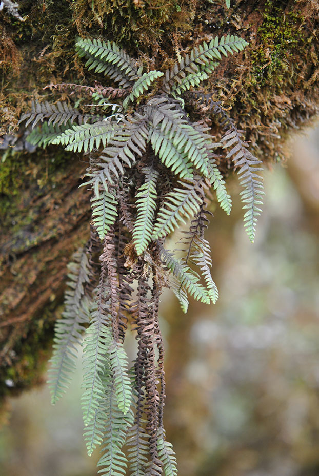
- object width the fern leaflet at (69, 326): 1.5 cm
